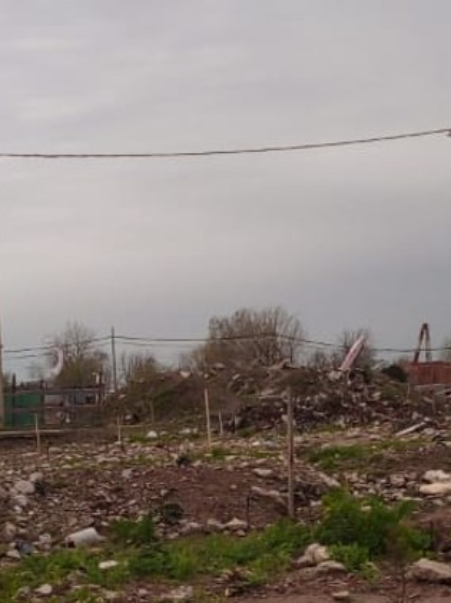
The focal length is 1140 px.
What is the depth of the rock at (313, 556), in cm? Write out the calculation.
Endpoints: (295, 562), (329, 549)
True span ~ 33.7 cm
Apparent span = sqrt((329 - 295)**2 + (562 - 549)**2) = 36 px
Depth = focal length * true span / apparent span = 1140 * 33.7 / 36 = 1067.2 cm
